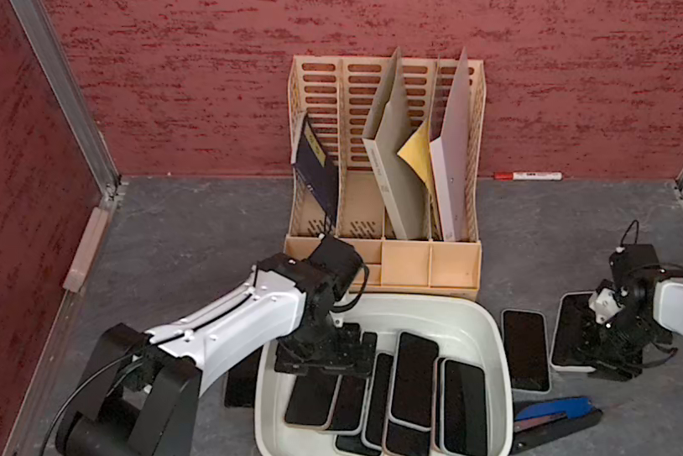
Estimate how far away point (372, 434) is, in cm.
86.7
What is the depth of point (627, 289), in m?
0.752
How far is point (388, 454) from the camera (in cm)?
86.2
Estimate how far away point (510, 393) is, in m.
0.860
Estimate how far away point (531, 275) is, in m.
1.098
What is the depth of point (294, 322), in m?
0.650
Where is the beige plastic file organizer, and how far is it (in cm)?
(388, 260), 104.3 cm
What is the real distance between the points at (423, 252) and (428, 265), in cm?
2.6
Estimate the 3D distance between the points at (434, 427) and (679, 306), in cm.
37.9
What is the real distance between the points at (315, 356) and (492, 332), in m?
0.293
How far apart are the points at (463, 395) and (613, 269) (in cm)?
31.3
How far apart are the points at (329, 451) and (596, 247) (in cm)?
62.4
